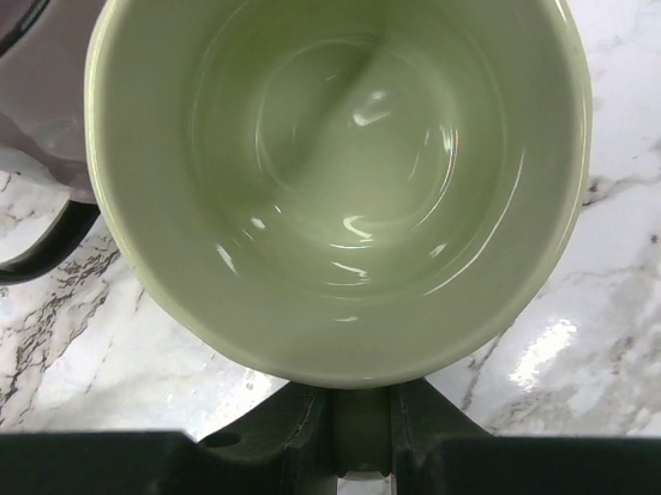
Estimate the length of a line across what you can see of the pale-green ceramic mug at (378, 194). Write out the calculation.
Physical size: about 9.7 cm
Endpoints: (97, 194), (580, 194)
Apparent size = 580 - 97 = 483 px
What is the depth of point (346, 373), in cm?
10.0
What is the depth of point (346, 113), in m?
0.150
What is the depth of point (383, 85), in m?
0.147
